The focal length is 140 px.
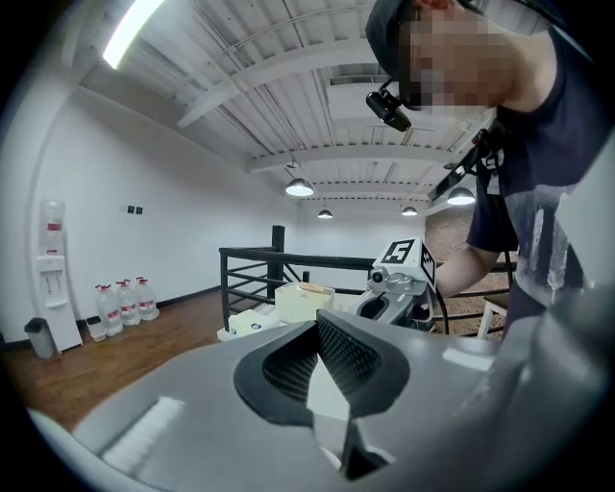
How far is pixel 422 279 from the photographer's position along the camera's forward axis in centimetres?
16.7

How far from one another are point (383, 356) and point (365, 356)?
1.2 centimetres

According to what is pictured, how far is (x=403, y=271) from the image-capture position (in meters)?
0.186

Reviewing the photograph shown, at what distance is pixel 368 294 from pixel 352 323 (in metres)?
0.149

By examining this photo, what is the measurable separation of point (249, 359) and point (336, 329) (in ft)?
0.168

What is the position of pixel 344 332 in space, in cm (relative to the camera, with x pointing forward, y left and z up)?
(7.2, -1.9, -5.3)

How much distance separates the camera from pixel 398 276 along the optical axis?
18.9 cm

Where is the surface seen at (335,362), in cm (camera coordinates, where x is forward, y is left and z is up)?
(7.5, -1.6, -8.1)

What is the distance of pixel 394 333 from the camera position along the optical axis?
0.063 m

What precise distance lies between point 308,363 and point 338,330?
3.7 cm

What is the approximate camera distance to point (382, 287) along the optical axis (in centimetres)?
19.9

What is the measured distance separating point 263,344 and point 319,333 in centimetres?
4.4

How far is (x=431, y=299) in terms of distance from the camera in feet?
0.554

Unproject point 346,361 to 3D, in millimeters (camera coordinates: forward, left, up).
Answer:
(67, -21, -72)

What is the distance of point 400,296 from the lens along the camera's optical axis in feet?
0.546

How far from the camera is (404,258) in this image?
19.2cm

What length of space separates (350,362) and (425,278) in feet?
0.555

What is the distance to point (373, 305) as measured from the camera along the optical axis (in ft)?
0.637
